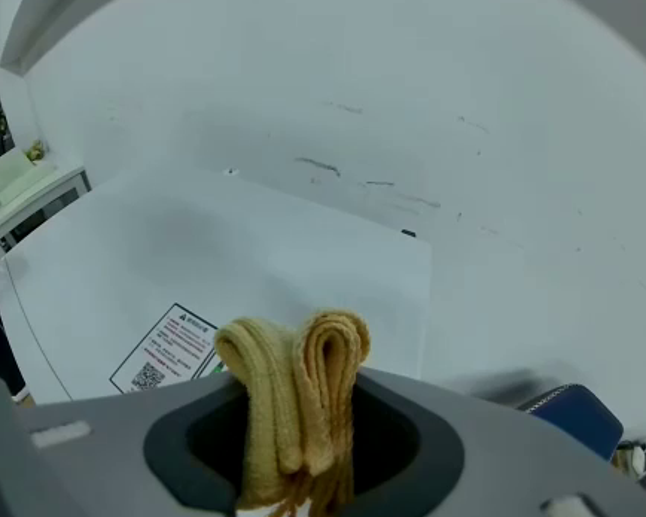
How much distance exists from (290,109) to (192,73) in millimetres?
225

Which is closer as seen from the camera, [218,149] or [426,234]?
[426,234]

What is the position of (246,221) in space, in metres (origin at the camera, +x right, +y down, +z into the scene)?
(-0.076, -0.037, 0.214)

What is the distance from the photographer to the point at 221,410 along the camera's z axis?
0.059 metres

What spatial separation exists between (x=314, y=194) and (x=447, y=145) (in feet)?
0.740

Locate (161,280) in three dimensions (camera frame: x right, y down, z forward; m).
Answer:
(-0.125, 0.018, 0.150)

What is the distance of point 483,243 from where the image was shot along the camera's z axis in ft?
1.079

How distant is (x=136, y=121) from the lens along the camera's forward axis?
42.6 centimetres

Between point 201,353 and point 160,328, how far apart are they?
0.120ft

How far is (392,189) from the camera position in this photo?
0.337m

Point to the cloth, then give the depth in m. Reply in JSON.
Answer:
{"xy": [286, 383], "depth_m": 0.071}

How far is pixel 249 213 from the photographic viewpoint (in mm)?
222

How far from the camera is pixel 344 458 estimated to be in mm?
69

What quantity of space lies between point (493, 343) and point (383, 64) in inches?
23.19

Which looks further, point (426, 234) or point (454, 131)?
point (426, 234)

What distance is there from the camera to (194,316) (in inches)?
5.35

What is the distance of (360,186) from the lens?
35.3 cm

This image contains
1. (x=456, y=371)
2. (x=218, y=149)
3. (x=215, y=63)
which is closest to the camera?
(x=215, y=63)
